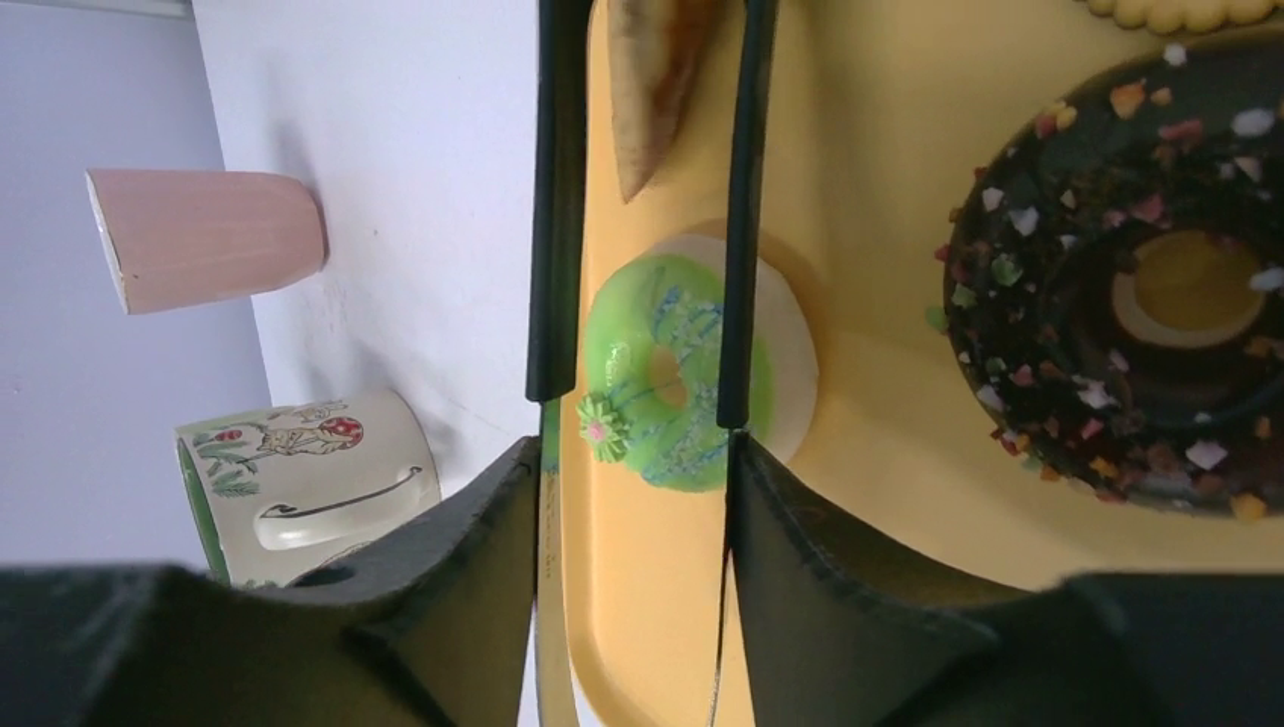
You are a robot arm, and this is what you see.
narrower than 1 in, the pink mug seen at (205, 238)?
No.
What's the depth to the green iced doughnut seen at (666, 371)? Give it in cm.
14.7
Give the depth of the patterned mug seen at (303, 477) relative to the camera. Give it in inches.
12.9
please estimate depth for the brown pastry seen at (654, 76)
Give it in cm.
15.6
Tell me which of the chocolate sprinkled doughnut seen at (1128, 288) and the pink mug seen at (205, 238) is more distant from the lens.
pink mug
